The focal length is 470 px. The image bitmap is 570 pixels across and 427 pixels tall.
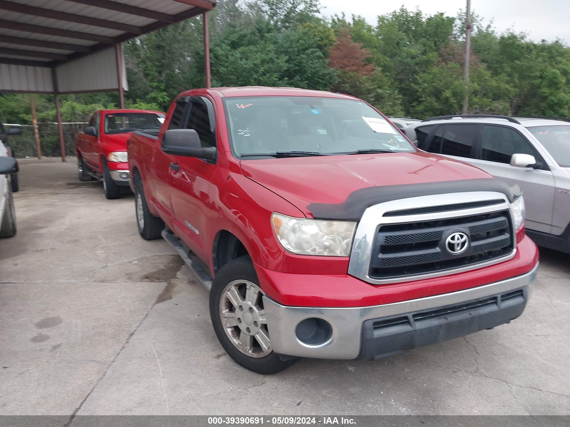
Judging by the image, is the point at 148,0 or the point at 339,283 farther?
the point at 148,0

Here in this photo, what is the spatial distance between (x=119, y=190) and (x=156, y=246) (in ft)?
13.1

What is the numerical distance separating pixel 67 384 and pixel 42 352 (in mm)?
558

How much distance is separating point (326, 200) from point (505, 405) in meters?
1.66

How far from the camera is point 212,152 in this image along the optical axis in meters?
3.50

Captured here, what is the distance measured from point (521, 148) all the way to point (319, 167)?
3.66 metres

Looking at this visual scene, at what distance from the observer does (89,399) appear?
9.32 ft

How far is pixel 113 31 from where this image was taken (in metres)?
12.9

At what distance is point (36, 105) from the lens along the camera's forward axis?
2595 centimetres

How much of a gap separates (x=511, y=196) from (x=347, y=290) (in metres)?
1.33

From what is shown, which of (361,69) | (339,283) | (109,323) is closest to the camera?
(339,283)

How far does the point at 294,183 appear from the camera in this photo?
2.85m

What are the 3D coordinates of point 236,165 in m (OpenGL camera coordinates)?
(-0.34, 0.34, -3.28)

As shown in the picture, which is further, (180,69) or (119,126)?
(180,69)

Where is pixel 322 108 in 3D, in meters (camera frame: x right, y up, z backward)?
(0.33, 0.92, -4.09)

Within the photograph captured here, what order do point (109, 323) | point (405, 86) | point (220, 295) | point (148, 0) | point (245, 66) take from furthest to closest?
point (405, 86)
point (245, 66)
point (148, 0)
point (109, 323)
point (220, 295)

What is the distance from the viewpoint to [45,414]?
2.71 meters

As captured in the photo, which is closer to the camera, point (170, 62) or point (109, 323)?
point (109, 323)

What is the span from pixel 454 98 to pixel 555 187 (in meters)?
16.3

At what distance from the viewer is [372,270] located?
2562 millimetres

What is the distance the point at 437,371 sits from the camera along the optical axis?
318cm

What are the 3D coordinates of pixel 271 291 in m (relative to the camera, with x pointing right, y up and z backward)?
(-0.08, -0.44, -2.60)

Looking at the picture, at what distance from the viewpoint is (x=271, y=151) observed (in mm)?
3537
